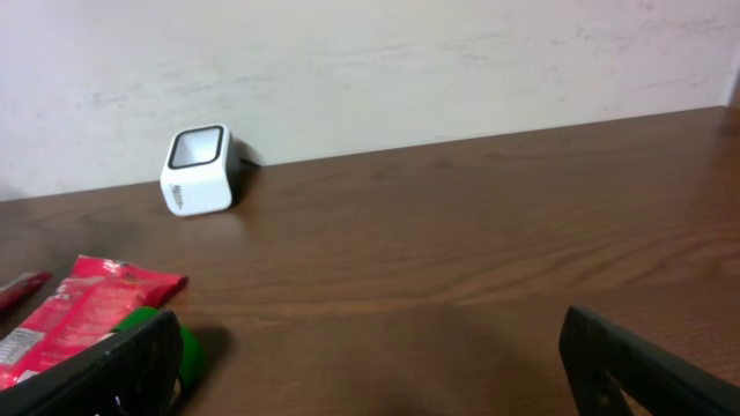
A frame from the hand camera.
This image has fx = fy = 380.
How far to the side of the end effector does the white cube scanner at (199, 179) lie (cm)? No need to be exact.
left by 22

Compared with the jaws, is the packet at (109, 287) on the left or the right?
left

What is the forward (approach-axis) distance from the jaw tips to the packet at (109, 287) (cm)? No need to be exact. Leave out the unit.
21

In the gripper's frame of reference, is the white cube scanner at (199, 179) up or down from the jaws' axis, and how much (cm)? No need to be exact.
down by 10

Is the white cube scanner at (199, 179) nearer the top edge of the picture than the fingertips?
yes

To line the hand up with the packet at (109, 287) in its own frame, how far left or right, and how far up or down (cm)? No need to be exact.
left by 24; down by 14

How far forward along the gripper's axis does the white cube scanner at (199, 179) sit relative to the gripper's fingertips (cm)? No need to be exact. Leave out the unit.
38

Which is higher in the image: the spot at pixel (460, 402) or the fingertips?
the fingertips

